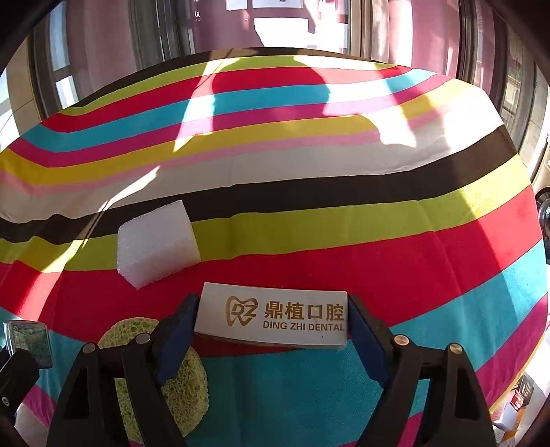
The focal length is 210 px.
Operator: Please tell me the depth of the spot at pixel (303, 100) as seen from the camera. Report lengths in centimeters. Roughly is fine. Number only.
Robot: 28
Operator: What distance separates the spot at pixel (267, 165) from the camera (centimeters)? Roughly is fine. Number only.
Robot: 22
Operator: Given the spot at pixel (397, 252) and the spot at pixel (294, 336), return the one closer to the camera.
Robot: spot at pixel (294, 336)
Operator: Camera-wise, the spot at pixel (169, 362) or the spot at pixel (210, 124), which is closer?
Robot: spot at pixel (169, 362)
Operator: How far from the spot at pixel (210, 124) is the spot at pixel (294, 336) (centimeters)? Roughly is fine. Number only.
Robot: 30
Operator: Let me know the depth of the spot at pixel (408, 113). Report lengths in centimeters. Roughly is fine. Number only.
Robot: 20
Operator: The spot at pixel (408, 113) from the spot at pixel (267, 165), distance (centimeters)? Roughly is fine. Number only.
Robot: 21
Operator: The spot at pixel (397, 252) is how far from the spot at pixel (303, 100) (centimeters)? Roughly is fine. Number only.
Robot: 27
